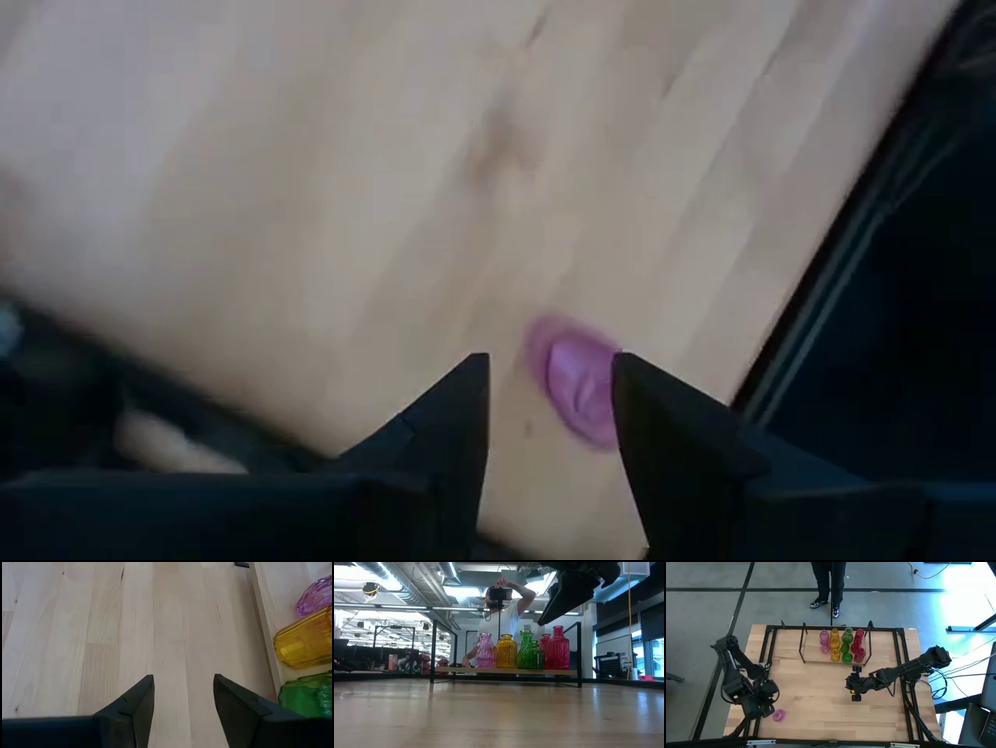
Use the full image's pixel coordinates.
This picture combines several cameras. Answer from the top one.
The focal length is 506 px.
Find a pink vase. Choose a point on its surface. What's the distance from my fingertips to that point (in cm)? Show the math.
Where the fingertips would meet: at (549, 373), depth ~ 11.0 cm
Pink vase: at (575, 381), depth ~ 33.2 cm
Forward = object depth - fingertip depth = 33.2 - 11.0 = 22.2 cm
Right of the fingertips ~ 3.8 cm
Down from the fingertips ~ 4.4 cm
Straight-line distance = sqrt(forward**2 + right**2 + down**2) = sqrt(22.2**2 + 3.8**2 + 4.4**2) = 22.9 cm
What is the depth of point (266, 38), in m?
0.293
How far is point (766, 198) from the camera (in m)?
0.336
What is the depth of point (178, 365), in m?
0.305
